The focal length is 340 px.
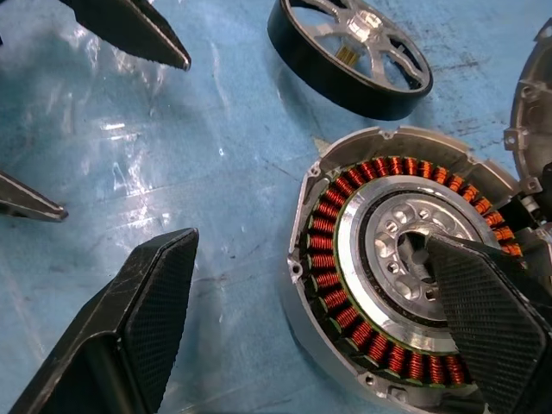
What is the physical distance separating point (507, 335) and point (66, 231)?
133 mm

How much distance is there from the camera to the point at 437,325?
0.333 ft

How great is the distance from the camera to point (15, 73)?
0.475 feet

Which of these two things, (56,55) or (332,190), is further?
(56,55)

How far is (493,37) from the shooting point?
0.24m

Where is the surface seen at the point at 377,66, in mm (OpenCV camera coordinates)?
(46, -61, 147)

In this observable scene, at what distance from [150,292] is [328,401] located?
0.08m

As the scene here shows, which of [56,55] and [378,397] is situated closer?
[378,397]

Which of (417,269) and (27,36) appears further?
(27,36)

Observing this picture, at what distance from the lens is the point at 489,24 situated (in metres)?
0.24

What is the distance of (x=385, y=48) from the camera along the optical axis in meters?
0.16

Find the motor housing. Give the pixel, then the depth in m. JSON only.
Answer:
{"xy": [392, 268], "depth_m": 0.108}

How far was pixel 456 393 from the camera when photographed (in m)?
0.10

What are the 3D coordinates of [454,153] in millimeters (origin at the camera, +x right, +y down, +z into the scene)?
(71, -21, 131)

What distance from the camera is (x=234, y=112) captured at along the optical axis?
15.8cm

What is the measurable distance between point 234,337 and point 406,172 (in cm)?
8.7

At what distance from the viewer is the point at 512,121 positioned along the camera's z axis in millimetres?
119

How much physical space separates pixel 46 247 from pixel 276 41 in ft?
0.40
